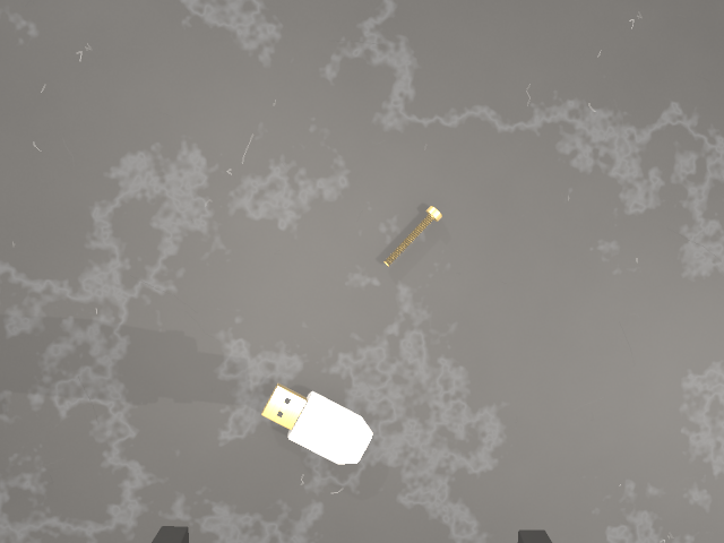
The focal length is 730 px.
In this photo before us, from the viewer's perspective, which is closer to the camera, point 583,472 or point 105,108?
point 105,108

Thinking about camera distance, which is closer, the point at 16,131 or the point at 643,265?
the point at 16,131

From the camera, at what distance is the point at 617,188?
27.1cm

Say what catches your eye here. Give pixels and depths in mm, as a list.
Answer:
- plug (319,424): 254 mm
- bolt (414,233): 260 mm

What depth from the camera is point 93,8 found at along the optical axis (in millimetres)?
248

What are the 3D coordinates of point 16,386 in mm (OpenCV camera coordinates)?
(-119, 40, 252)

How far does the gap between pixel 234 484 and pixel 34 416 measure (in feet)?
0.240

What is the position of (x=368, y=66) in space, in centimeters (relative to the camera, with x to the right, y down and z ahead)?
(0.2, -7.3, 25.9)

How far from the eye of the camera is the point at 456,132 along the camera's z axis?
10.37 inches

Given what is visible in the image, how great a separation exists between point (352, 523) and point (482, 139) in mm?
148

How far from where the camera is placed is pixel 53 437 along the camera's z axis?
0.254m

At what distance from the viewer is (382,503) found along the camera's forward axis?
26.8 centimetres

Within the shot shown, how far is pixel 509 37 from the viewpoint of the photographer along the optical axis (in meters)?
0.264

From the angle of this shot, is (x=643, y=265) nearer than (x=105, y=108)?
No

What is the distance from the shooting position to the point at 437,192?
0.866ft

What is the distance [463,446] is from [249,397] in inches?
3.18

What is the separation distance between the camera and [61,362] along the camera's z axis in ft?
0.829

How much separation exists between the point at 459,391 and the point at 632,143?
11.3 centimetres
